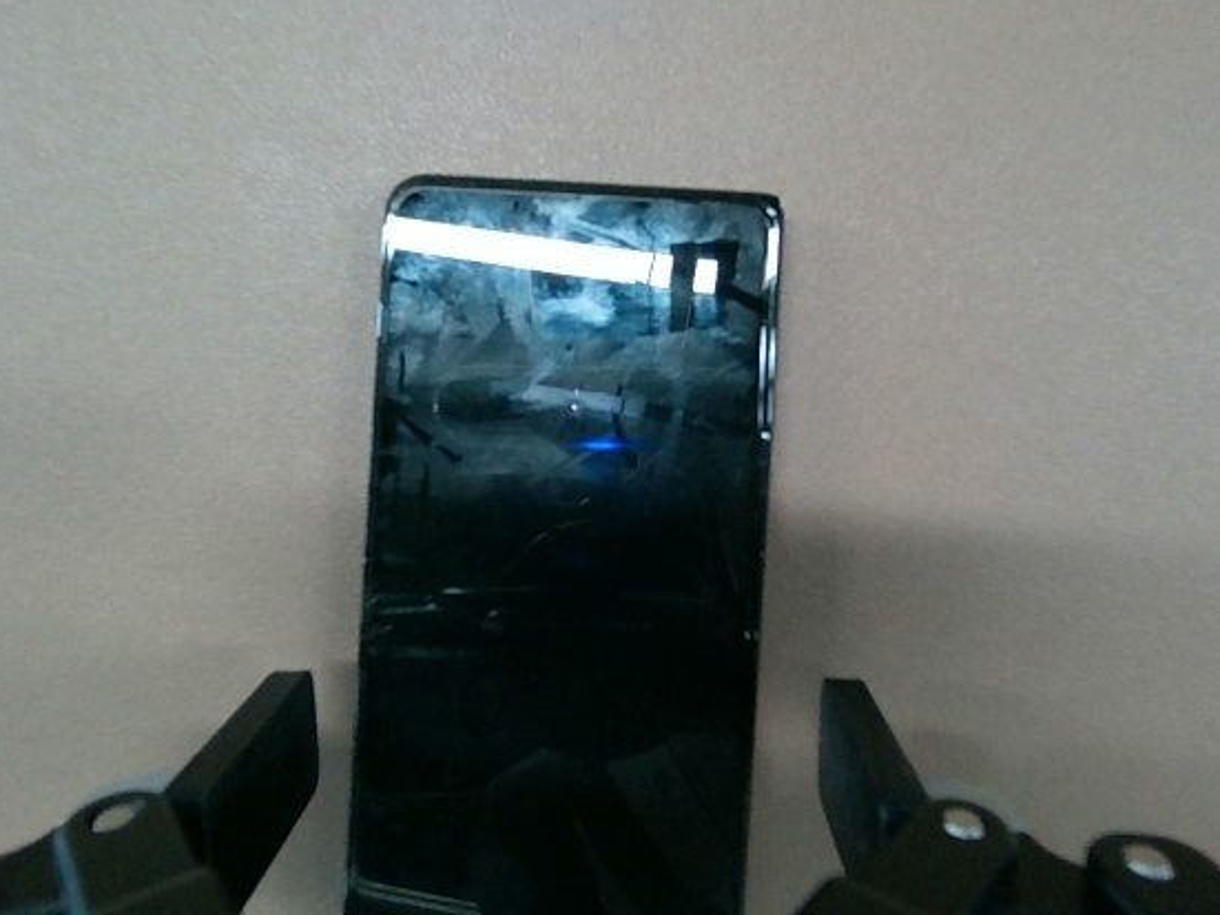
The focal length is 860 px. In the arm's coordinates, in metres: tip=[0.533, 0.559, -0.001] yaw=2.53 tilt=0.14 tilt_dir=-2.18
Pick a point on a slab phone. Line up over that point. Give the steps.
Slab phone: at (572, 563)
Spot straight below the gripper: (575, 698)
Error right in the picture ≈ 0.000 m
Error up in the picture ≈ 0.028 m
Picture right, in the arm's axes = (cos(yaw), sin(yaw)) = (cos(2.53), sin(2.53)) = (-0.819, 0.574)
Picture up, in the arm's axes = (-sin(yaw), cos(yaw)) = (-0.574, -0.819)
Move = error right · picture right + error up · picture up = 0.000 · (-0.819, 0.574) + 0.028 · (-0.574, -0.819) = (-0.016, -0.023) m
New position = tip + move = (0.533, 0.559) + (-0.016, -0.023) = (0.517, 0.536) m
Length of the move = √((-0.016)² + (-0.023)²) = 0.028 m
Lined up already (within 0.02 m)? 0.028 ≥ 0.02, so no
